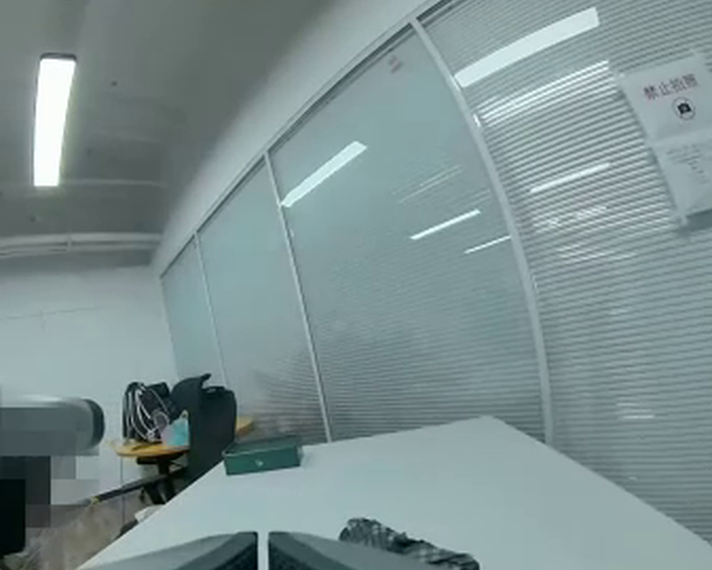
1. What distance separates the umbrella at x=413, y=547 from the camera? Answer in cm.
Approximately 31.0 cm
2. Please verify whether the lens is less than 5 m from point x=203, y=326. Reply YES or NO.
YES
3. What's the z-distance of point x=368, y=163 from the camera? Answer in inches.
Approximately 57.2 in
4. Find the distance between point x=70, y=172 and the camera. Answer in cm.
Approximately 221.4 cm
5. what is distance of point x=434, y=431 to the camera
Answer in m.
Approximately 0.963 m
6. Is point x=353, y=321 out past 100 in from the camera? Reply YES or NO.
NO
